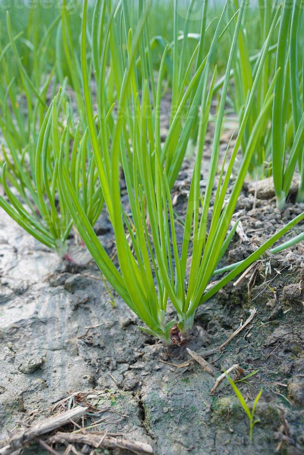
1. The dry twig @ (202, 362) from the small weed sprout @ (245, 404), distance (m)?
0.081 meters
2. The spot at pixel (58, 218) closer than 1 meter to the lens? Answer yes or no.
yes
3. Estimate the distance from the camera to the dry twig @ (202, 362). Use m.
0.543 meters
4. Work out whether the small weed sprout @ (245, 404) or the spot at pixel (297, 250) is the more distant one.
the spot at pixel (297, 250)
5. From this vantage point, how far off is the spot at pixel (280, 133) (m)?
0.637 meters
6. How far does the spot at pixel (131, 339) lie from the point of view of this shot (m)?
0.608 meters
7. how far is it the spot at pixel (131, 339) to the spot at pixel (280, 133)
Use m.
0.277 meters
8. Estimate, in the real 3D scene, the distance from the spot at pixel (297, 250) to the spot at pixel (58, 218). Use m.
0.287 meters
